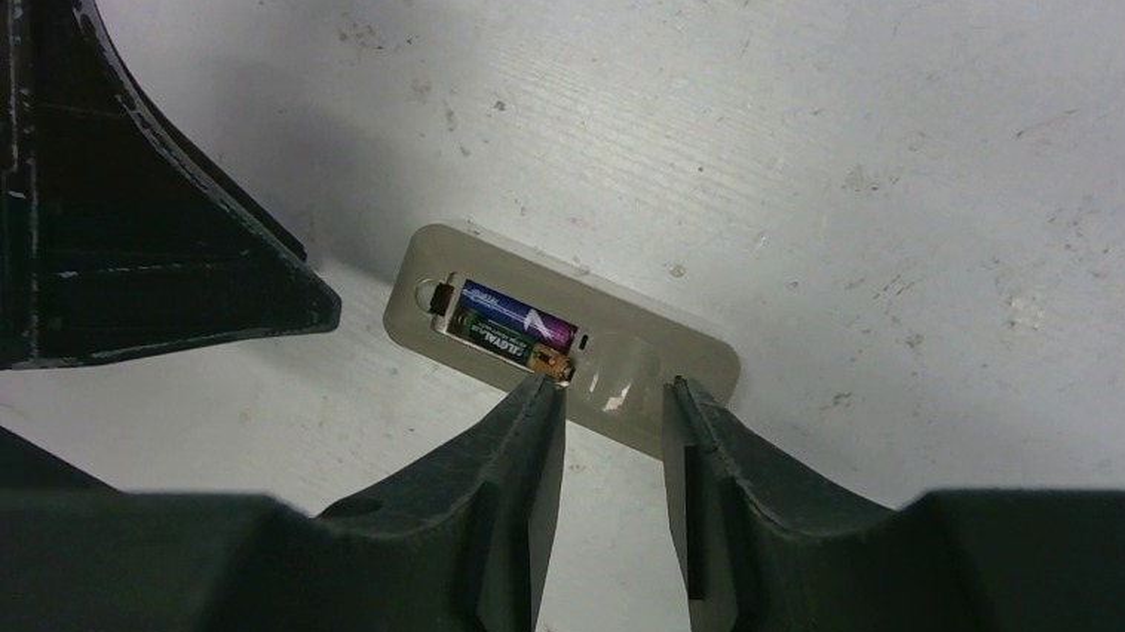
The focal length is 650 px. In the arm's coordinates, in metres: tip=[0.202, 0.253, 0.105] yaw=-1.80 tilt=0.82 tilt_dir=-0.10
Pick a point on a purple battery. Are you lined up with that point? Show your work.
Purple battery: at (483, 300)
Spot straight below the gripper: (646, 343)
Gap right in the picture ≈ -0.059 m
Gap up in the picture ≈ 0.015 m
Picture right, in the arm's axes = (cos(yaw), sin(yaw)) = (cos(-1.80), sin(-1.80)) = (-0.227, -0.974)
Picture up, in the arm's axes = (-sin(yaw), cos(yaw)) = (0.974, -0.227)
Move = gap right · picture right + gap up · picture up = -0.059 · (-0.227, -0.974) + 0.015 · (0.974, -0.227) = (0.028, 0.054) m
Target = tip + move = (0.202, 0.253) + (0.028, 0.054) = (0.230, 0.307) m
Distance to move = √(0.028² + 0.054²) = 0.061 m
Lined up (within 0.02 m)? 0.061 ≥ 0.02, so no
